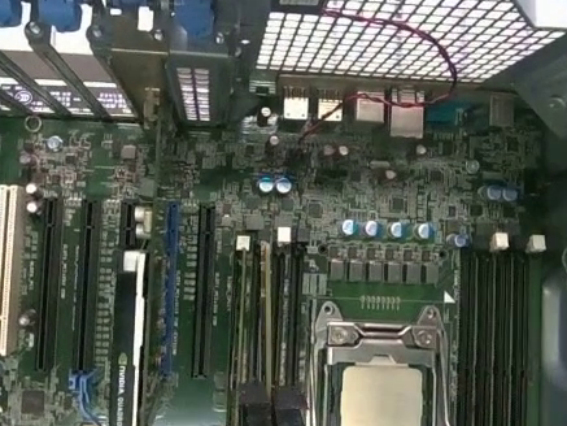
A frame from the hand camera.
range pixel (107, 364) to the ram at (264, 320): 8.5 cm
3D distance between pixel (206, 152) and the socket at (386, 392): 15.9 cm
true distance pixel (73, 250) to pixel (458, 372): 21.8 cm
lens-to-socket at (386, 392) distance: 27.5 cm
